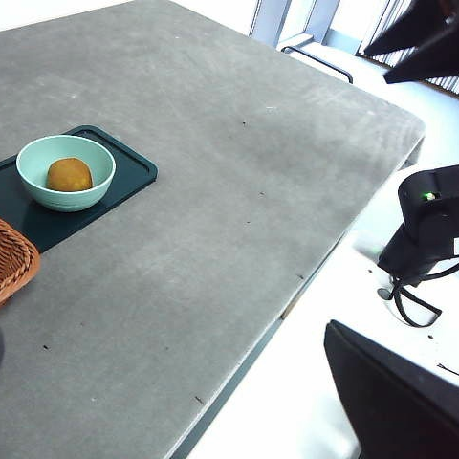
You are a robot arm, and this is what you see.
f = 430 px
Prompt: Is the gripper currently to the right of the golden fruit, so that it must move left?
Response: Yes

Prompt: Along the gripper's pointing direction, how far is the fingertip plane from the golden fruit?
Response: 42.8 centimetres

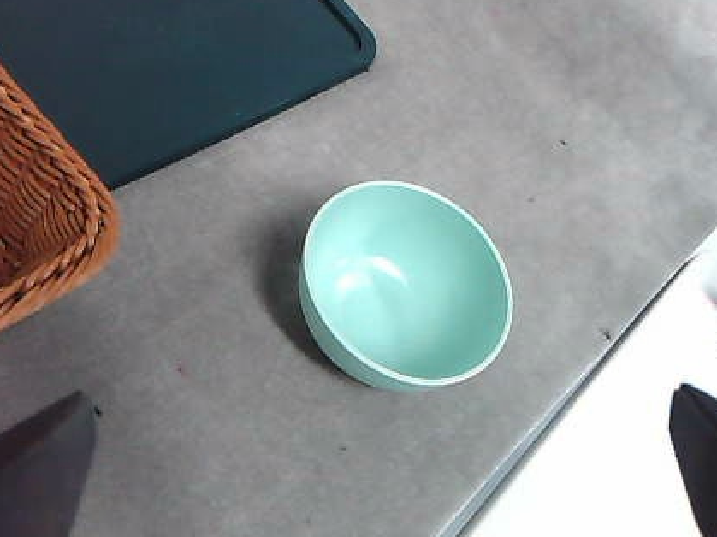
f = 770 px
Prompt: Is the gripper currently to the right of the dark teal rectangular plate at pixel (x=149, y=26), so that it must move left?
Response: Yes

Prompt: Along the gripper's pointing direction, how far is the fingertip plane from the dark teal rectangular plate?
Response: 39.8 centimetres

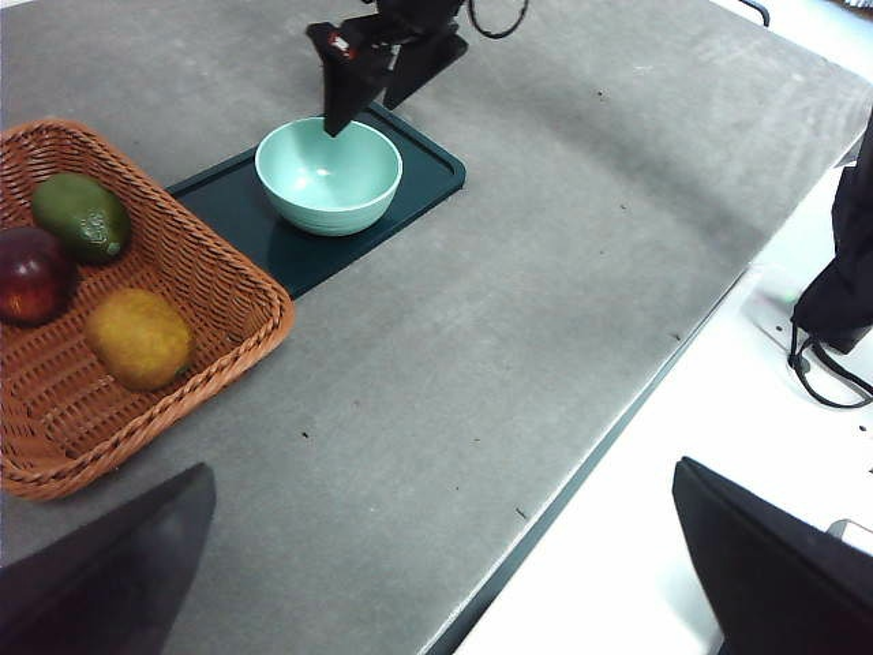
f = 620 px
Prompt: Is the gripper currently to the right of the golden fruit, so that it must move left?
Response: Yes

Prompt: Along the gripper's pointing direction, how far is the fingertip plane from the golden fruit?
Response: 26.6 centimetres

